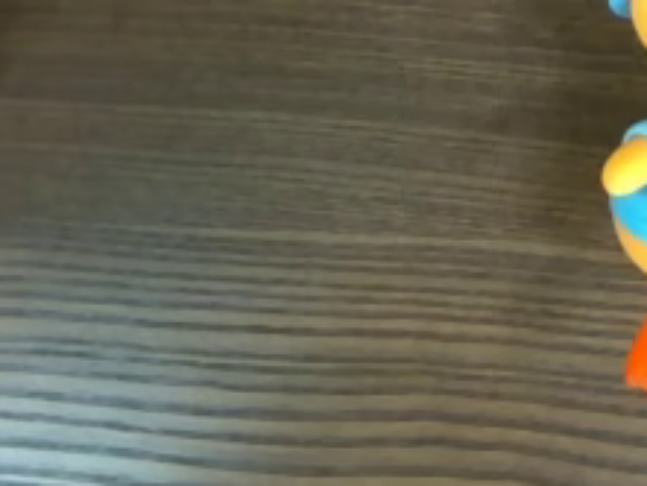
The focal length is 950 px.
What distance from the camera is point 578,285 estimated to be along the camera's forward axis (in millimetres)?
266

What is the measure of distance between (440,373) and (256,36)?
4.39 inches

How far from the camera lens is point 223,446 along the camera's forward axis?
0.985ft

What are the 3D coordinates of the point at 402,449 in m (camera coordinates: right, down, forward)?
(0.024, 0.061, 0.288)

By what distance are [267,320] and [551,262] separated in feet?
0.281

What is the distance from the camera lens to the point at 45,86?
0.947 ft

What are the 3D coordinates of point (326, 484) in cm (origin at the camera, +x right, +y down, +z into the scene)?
(0.2, 7.3, 29.5)

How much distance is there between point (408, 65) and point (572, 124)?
0.159ft

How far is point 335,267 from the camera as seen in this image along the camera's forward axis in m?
0.281

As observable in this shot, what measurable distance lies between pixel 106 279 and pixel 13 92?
63 millimetres

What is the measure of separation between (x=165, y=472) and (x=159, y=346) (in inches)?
1.61

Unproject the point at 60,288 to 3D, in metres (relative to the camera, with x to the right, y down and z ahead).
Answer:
(-0.081, 0.013, 0.302)

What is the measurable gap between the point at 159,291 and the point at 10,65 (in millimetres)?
81

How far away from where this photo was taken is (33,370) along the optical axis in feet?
1.015

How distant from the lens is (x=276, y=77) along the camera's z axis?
273 mm

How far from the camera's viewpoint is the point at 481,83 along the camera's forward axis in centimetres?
26.0

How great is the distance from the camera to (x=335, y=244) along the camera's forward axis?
27.9 centimetres

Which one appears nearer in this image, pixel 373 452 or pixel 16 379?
pixel 373 452

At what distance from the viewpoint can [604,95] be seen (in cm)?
25.4
